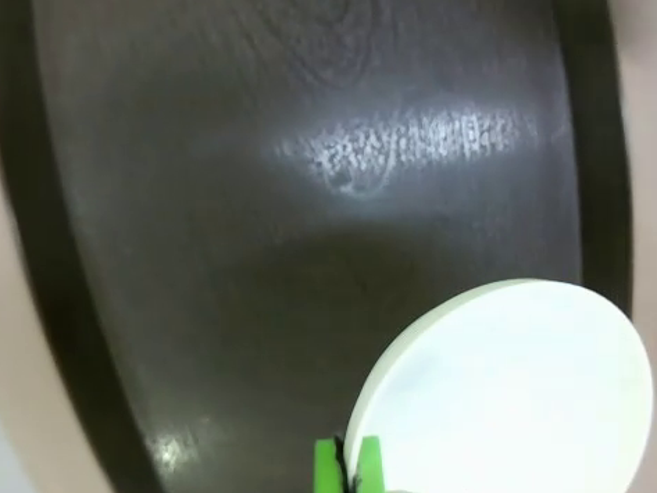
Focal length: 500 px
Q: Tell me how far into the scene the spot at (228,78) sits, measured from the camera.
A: 20.9 centimetres.
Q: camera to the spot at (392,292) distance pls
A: 23.9 centimetres.
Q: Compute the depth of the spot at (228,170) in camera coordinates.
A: 21.7 centimetres.
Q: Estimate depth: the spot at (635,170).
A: 25.0 centimetres.
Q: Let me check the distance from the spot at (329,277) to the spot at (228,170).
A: 6.7 centimetres.
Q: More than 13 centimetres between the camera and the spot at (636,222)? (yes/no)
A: Yes.
